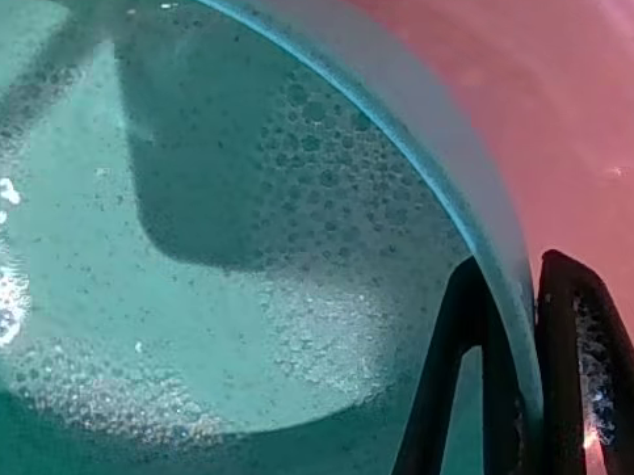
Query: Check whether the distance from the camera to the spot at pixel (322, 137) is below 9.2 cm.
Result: nope
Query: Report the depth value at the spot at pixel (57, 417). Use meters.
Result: 0.18 m
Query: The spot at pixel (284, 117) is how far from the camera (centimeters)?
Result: 16 cm
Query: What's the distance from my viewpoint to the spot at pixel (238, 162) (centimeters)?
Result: 17 cm
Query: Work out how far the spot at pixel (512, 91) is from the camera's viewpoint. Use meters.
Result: 0.17 m
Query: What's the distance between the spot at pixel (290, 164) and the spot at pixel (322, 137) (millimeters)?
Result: 9 mm
